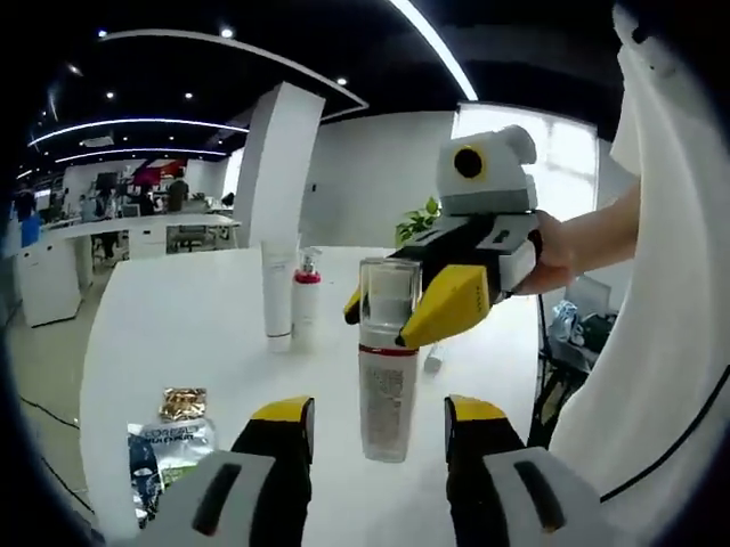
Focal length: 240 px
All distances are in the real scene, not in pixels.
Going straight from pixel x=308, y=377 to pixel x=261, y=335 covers 13.8 centimetres.
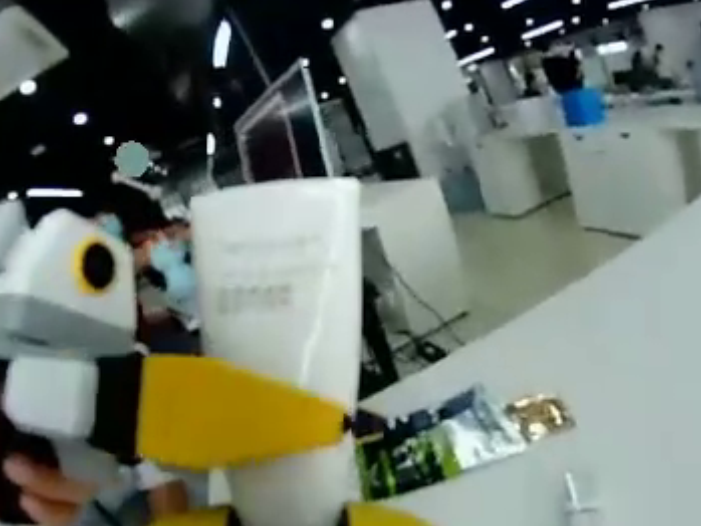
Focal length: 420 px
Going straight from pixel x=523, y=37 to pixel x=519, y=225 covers 339.1 centimetres.
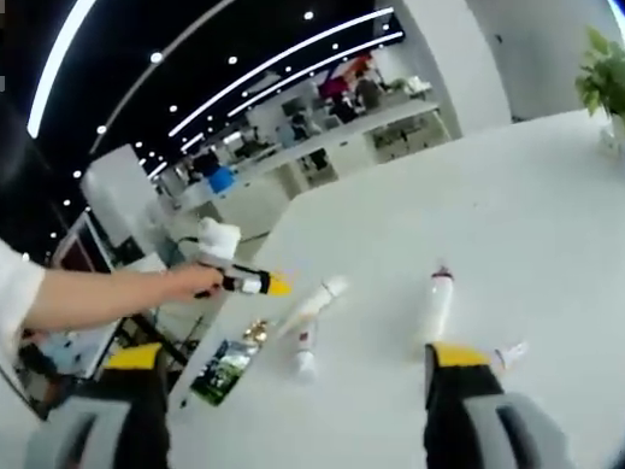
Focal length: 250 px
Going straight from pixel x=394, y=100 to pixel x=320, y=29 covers 202.7 centimetres.
